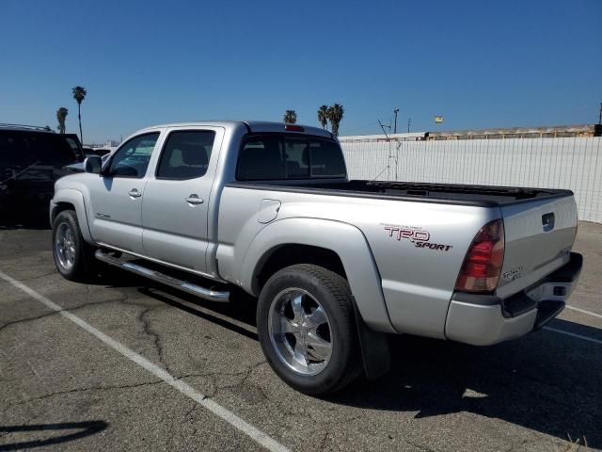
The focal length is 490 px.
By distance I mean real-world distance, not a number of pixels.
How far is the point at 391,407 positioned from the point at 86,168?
4.11m

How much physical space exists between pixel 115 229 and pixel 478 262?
3.91 meters

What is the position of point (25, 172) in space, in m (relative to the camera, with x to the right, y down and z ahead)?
(-5.39, -1.04, 9.65)

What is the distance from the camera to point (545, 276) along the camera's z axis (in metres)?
3.42

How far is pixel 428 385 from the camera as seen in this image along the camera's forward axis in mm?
3619

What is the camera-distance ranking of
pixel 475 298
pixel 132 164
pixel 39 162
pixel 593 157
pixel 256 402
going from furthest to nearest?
pixel 593 157, pixel 39 162, pixel 132 164, pixel 256 402, pixel 475 298

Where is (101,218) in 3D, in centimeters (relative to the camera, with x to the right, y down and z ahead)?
(-222, -8, 547)

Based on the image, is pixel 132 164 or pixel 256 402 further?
pixel 132 164

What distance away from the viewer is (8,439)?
2793 mm

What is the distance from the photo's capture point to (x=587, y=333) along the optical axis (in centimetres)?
489

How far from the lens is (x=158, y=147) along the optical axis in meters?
4.85

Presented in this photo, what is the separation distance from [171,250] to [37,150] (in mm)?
7099

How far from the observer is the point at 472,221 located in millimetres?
2645

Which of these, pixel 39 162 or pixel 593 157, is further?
pixel 593 157

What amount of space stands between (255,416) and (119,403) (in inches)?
35.6

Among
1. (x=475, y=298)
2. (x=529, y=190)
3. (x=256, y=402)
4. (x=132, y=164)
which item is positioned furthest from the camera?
(x=132, y=164)

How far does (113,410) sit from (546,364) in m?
3.36

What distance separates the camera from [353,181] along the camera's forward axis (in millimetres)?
5645

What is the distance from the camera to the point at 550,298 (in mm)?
3463

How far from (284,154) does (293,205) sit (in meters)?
1.42

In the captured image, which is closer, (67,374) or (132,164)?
(67,374)

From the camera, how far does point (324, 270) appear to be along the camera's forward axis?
3281 mm

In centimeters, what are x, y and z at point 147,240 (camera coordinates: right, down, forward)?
(-149, 14, 478)
